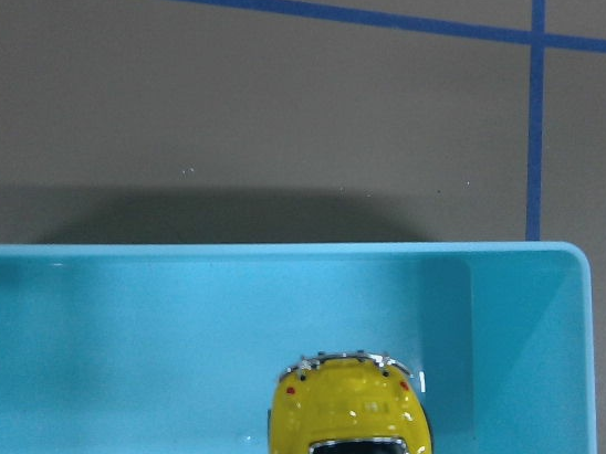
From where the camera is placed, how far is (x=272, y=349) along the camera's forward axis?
315 mm

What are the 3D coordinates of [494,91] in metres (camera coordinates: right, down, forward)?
(0.130, -0.092, 0.346)

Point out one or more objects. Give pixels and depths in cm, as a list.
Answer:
- bin floor [115, 379]: 30.1 cm

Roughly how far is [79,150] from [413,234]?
0.214m

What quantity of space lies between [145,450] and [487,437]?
20.9 centimetres

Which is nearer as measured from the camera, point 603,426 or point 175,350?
point 175,350

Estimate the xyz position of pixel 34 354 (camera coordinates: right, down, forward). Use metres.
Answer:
(-0.155, 0.074, 0.295)

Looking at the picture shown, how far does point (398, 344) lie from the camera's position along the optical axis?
12.86 inches

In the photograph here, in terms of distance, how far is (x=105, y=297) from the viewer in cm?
30.2

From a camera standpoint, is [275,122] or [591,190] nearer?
[275,122]

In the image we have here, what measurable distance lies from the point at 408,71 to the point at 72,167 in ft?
0.727

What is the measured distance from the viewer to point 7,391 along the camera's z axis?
29.2 cm

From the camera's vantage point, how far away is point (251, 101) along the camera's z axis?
322 millimetres

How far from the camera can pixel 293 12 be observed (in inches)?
12.94

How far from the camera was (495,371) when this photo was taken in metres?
0.311

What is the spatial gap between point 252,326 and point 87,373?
9.9cm

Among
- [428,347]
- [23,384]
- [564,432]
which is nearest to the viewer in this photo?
[564,432]

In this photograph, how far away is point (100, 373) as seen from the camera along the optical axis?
0.300 meters
